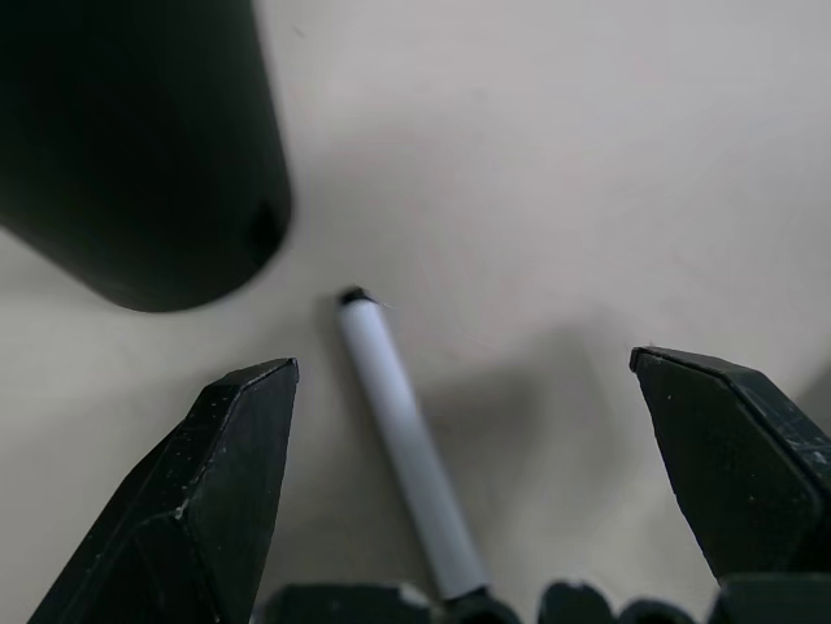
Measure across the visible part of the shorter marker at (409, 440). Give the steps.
True size: about 1.1 cm
Opposite edges: (385, 450), (430, 433)
Apparent size = sqrt((430 - 385)^2 + (450 - 433)^2) = 48 px
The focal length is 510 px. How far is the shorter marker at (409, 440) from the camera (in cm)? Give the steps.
Depth = focal length * true size / apparent size = 510 * 1.1 / 48 = 11.7 cm
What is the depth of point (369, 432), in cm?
12.2
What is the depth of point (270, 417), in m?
0.087
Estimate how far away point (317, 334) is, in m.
0.128
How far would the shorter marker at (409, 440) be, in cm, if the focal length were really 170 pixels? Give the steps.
Depth = focal length * true size / apparent size = 170 * 1.1 / 48 = 3.9 cm
